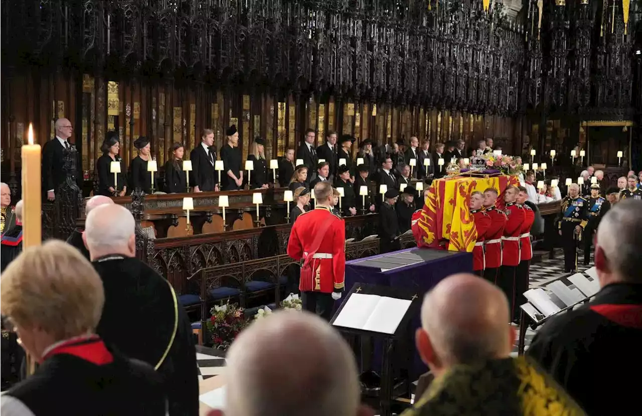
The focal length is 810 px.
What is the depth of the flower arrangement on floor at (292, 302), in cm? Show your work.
Edges: (281, 303), (301, 302)
Real size ≈ 23.2 cm
Size in pixels = sqrt((301 - 281)^2 + (303 - 302)^2) = 20 px
Depth = focal length * real size / size in pixels = 810 * 23.2 / 20 = 939.6 cm
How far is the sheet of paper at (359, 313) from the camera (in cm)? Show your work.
Edges: (332, 324), (380, 296)
Real size ≈ 39.0 cm
Size in pixels = sqrt((380 - 332)^2 + (324 - 296)^2) = 56 px
Depth = focal length * real size / size in pixels = 810 * 39.0 / 56 = 564.1 cm
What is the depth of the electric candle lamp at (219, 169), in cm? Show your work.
Edges: (217, 160), (219, 183)
Real size ≈ 37.8 cm
Size in pixels = sqrt((219 - 217)^2 + (183 - 160)^2) = 23 px
Depth = focal length * real size / size in pixels = 810 * 37.8 / 23 = 1331.2 cm
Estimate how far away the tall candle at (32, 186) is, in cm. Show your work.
Edges: (31, 123), (30, 247)
Real size ≈ 33.2 cm
Size in pixels = sqrt((31 - 30)^2 + (247 - 123)^2) = 124 px
Depth = focal length * real size / size in pixels = 810 * 33.2 / 124 = 216.9 cm
